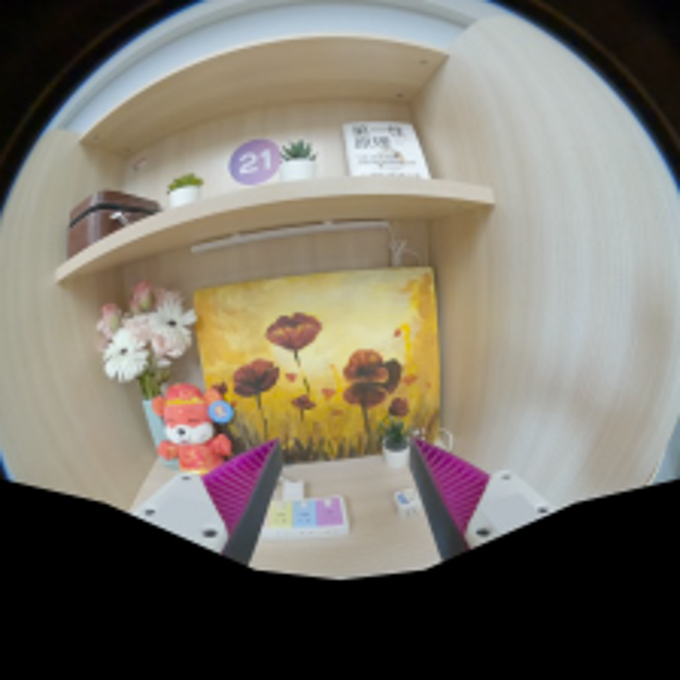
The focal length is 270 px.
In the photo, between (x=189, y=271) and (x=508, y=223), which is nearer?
(x=508, y=223)

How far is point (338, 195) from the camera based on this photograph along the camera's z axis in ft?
0.893

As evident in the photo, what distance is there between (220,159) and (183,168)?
96mm

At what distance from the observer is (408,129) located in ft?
1.360

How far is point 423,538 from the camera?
333 millimetres

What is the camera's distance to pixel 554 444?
0.219 meters

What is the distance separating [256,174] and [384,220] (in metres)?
0.287

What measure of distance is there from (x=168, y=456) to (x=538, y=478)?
0.676 meters

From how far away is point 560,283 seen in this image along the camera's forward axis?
0.204 m

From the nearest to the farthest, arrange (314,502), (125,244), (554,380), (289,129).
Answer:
1. (554,380)
2. (125,244)
3. (314,502)
4. (289,129)

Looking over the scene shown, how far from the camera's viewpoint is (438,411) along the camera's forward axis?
55.0cm

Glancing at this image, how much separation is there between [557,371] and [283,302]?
463 millimetres

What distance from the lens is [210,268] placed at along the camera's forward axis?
0.511 meters

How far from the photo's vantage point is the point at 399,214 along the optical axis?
430mm

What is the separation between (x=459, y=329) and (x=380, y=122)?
18.18 inches

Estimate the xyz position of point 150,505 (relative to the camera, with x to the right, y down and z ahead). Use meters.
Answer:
(-0.073, 0.064, 0.064)

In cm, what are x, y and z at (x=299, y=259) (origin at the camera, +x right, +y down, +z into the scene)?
(-8.5, -16.3, 52.6)

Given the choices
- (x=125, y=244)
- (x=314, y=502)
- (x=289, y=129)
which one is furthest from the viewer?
(x=289, y=129)

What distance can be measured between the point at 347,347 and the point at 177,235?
36.9 cm

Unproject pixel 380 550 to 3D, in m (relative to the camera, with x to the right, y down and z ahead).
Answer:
(0.066, 0.345, 0.323)

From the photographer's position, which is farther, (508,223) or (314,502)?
(314,502)

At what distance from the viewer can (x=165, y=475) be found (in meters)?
0.485

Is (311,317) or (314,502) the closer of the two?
(314,502)
